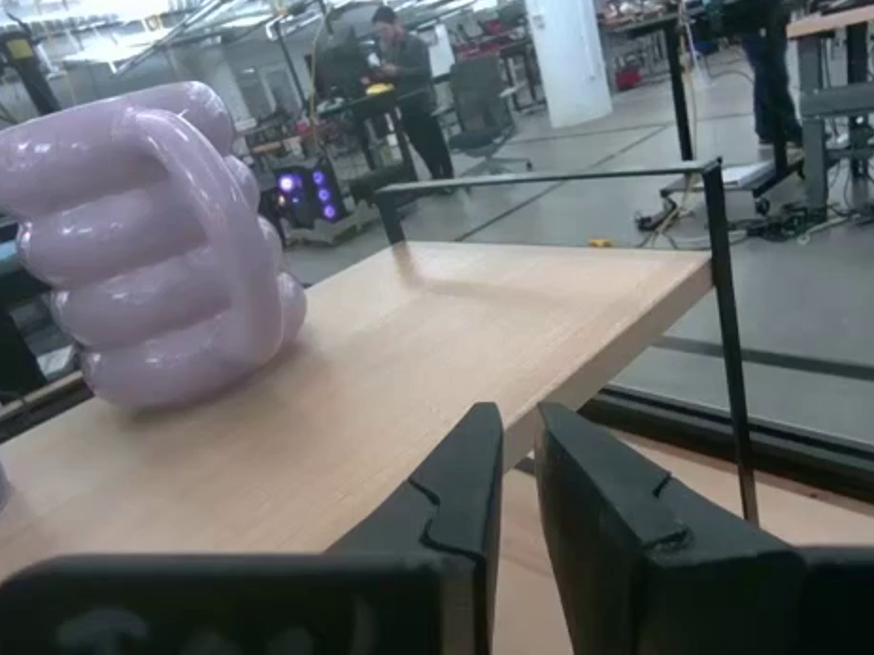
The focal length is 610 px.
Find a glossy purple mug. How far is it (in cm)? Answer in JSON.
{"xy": [125, 185], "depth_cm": 19.6}
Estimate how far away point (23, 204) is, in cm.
19.9
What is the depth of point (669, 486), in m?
0.073
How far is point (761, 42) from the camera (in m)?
2.688
